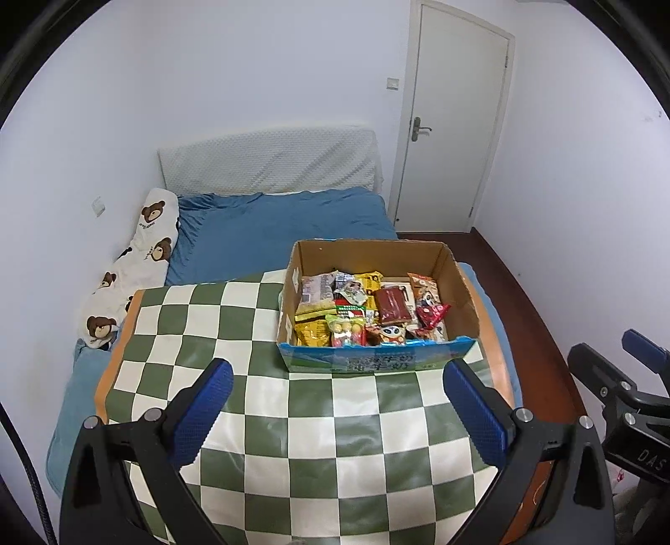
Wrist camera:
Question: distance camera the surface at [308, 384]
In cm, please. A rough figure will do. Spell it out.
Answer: forty-three centimetres

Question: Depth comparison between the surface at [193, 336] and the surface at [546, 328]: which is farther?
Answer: the surface at [546, 328]

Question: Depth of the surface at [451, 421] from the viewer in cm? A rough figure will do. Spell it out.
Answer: thirty-seven centimetres

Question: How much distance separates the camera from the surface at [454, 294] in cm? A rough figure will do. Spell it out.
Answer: forty-nine centimetres

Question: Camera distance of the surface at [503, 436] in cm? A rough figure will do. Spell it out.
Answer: six centimetres

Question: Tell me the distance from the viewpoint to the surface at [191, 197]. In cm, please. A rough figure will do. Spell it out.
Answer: one hundred forty-eight centimetres

